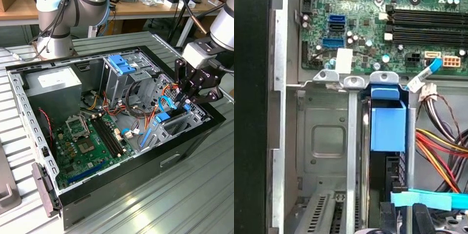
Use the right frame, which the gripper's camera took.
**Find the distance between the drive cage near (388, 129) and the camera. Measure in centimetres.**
Estimated at 17.6 cm.

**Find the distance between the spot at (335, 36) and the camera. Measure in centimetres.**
Estimated at 30.9 cm.

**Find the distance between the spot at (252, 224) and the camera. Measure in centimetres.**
Estimated at 16.4 cm.

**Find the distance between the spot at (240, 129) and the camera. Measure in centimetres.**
Estimated at 16.1 cm.

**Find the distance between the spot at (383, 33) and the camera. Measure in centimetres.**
Estimated at 30.7 cm.

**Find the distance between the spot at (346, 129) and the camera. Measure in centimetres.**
Estimated at 33.0 cm.

